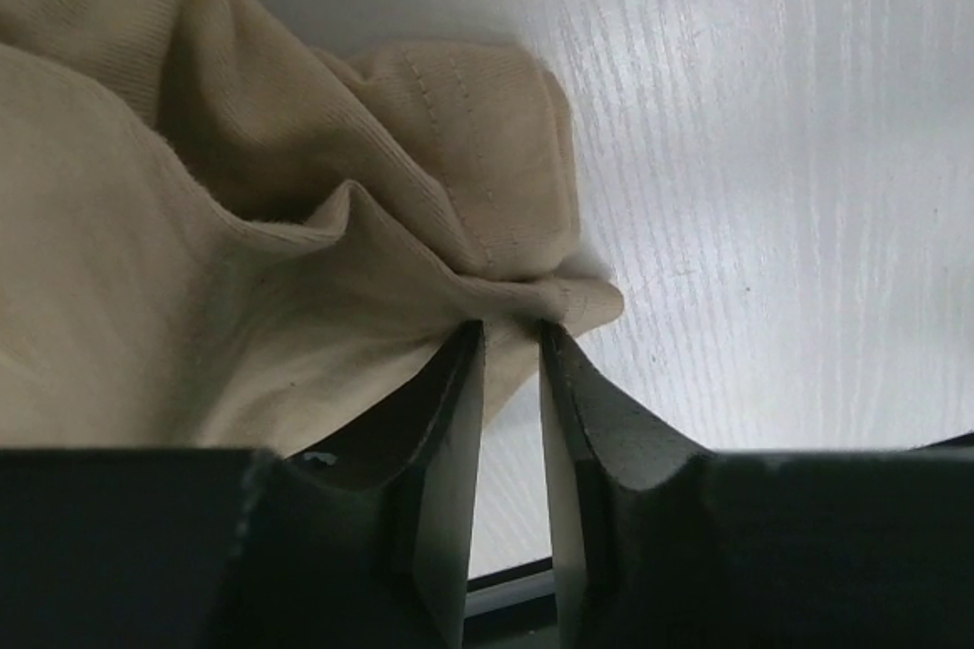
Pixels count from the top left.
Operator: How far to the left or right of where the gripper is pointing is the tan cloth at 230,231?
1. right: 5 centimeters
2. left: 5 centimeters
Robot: 2
